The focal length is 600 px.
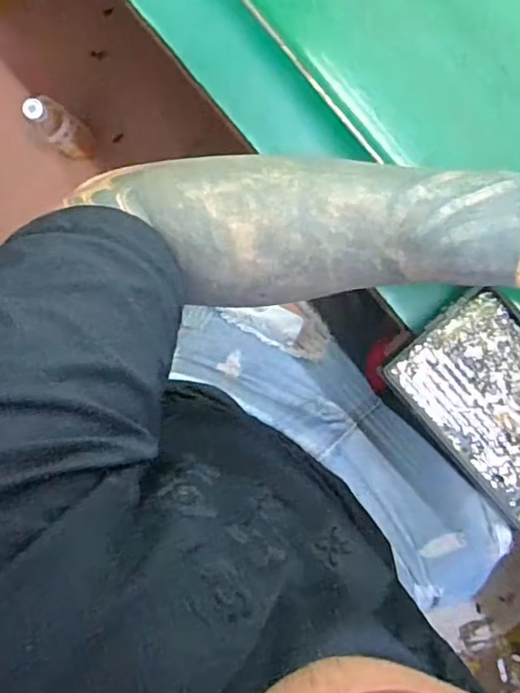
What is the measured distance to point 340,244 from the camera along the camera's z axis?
287 millimetres

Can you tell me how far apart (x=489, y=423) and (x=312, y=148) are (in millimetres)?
209

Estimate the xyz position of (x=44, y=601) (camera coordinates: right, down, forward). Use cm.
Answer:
(-5.4, 6.3, 15.6)

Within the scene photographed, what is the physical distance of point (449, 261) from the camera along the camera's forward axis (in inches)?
11.12

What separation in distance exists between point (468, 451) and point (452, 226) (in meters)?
0.169

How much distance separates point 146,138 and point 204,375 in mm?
876

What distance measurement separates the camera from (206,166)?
29.7cm

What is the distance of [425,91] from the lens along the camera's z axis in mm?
374

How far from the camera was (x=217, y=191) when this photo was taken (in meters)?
0.279

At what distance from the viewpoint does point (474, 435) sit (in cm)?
38.2

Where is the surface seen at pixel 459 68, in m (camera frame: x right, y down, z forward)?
(0.127, -0.177, 0.374)

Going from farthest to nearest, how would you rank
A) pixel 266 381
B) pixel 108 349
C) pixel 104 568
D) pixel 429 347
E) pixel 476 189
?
pixel 266 381
pixel 429 347
pixel 476 189
pixel 108 349
pixel 104 568

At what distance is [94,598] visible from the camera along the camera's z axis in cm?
16.6

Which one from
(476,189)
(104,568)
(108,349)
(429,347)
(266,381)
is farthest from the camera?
(266,381)

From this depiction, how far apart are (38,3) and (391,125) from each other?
3.327 feet

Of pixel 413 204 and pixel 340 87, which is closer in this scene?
pixel 413 204

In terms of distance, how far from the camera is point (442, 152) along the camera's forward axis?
1.245 feet

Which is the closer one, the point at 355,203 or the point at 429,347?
the point at 355,203

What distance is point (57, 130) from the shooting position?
99.6cm

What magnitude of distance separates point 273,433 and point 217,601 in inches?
11.43

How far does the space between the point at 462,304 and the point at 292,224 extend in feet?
0.467

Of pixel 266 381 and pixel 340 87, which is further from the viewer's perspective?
pixel 266 381

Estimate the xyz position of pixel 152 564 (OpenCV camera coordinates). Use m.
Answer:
(-0.033, 0.067, 0.190)
